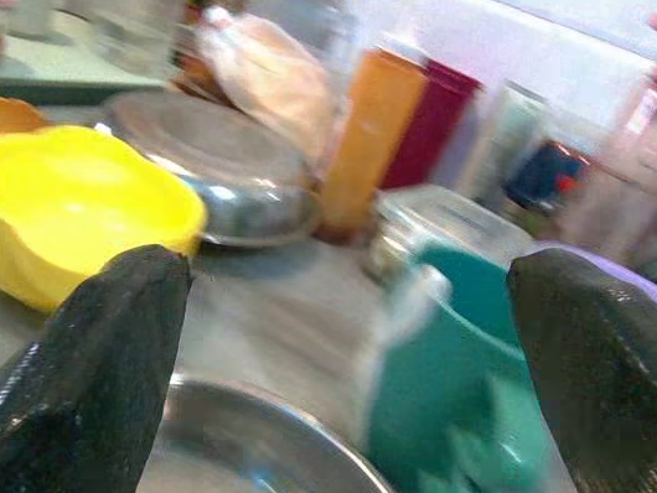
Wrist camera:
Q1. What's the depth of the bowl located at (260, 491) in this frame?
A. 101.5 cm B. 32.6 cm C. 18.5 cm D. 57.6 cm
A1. C. 18.5 cm

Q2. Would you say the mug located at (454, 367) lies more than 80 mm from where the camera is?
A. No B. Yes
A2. B. Yes

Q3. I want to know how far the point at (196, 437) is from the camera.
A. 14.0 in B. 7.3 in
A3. B. 7.3 in

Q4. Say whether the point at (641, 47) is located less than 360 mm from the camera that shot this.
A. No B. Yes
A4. A. No

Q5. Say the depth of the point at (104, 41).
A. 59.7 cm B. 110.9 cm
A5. A. 59.7 cm

